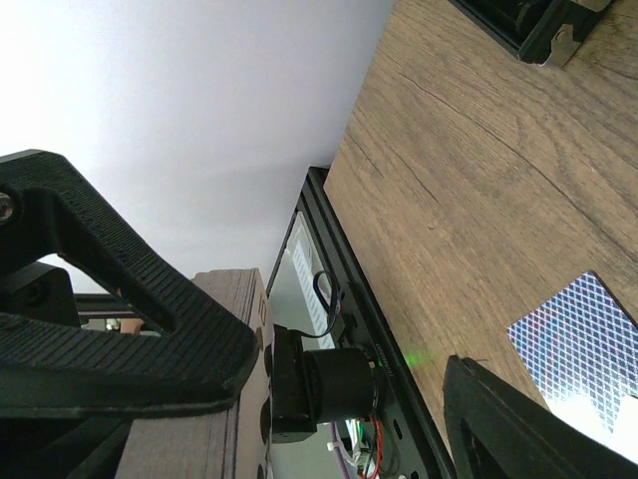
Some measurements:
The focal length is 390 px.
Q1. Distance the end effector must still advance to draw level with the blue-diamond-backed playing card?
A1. ~8.7 cm

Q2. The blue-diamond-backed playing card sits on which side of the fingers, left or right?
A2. Right

